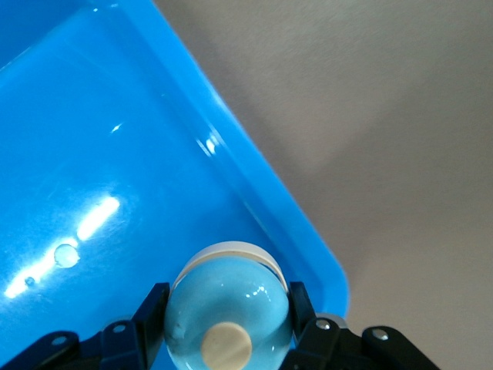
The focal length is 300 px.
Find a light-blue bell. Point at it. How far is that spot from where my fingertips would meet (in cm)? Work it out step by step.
Where the fingertips would meet: pixel (228, 294), depth ≈ 16.4 cm
Light-blue bell: pixel (229, 312), depth ≈ 11.9 cm
Ahead = object depth - fingertip depth = 11.9 - 16.4 = -4.5 cm
Right of the fingertips ≈ 0.3 cm
Down from the fingertips ≈ -0.9 cm
Straight-line distance = √(ahead² + right² + down²) = √((-4.5)² + 0.3² + (-0.9)²) = 4.6 cm
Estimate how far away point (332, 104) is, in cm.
18.9
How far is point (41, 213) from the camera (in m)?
0.182
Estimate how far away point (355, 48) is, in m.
0.185
